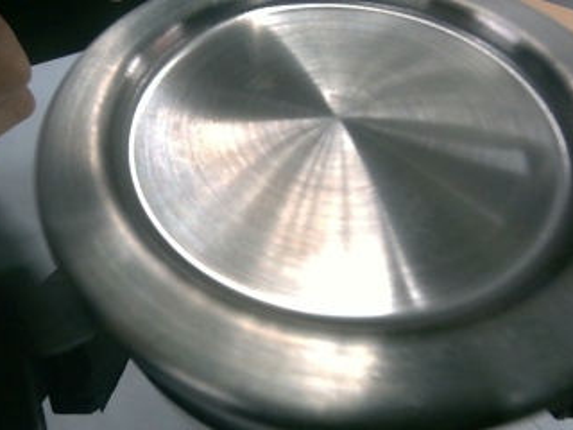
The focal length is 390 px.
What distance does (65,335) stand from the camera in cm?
6.6

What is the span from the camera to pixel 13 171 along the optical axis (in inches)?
11.43

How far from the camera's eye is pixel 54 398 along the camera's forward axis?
0.242ft

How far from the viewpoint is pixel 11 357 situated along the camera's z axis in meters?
0.06

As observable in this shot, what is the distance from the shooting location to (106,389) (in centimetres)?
7.8

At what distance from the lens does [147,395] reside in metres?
0.18
